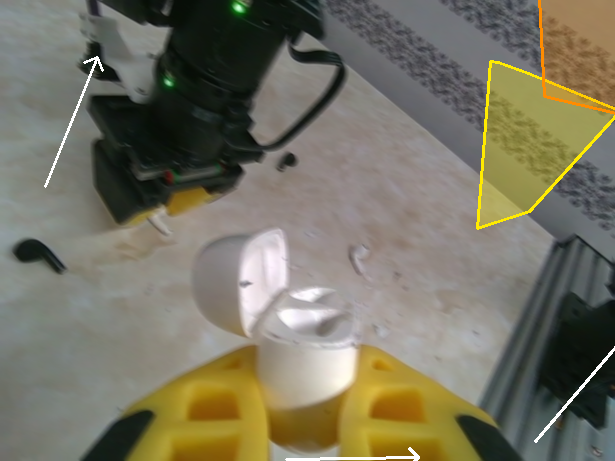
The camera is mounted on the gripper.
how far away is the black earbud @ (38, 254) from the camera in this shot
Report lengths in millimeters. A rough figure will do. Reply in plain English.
Close to 249 millimeters.

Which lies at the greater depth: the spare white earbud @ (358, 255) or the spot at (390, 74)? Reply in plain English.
It would be the spot at (390, 74).

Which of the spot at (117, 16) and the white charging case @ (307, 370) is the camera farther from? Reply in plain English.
The spot at (117, 16) is the more distant one.

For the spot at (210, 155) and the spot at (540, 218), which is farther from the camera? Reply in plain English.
The more distant is the spot at (540, 218).

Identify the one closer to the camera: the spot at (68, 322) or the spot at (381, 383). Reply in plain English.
The spot at (381, 383), I think.

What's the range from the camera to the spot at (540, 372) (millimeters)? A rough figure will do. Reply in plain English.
Around 394 millimeters.

